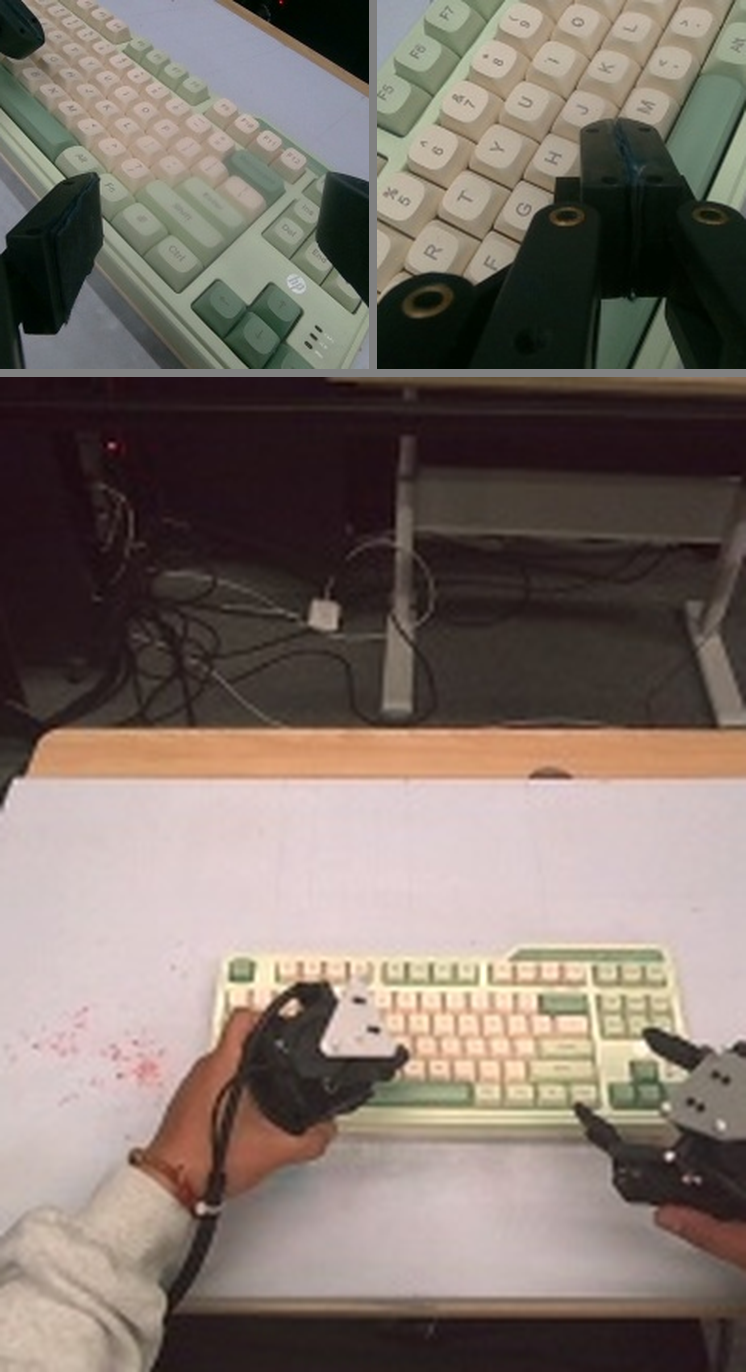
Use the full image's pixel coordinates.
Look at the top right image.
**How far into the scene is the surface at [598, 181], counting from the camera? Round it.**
The camera is 0.09 m from the surface at [598, 181].

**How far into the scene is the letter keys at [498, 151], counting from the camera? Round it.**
The camera is 0.13 m from the letter keys at [498, 151].

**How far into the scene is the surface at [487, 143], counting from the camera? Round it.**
The camera is 0.14 m from the surface at [487, 143].

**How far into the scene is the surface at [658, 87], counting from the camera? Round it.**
The camera is 0.14 m from the surface at [658, 87].

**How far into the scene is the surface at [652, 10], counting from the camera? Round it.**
The camera is 0.15 m from the surface at [652, 10].

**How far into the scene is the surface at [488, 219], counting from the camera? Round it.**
The camera is 0.13 m from the surface at [488, 219].

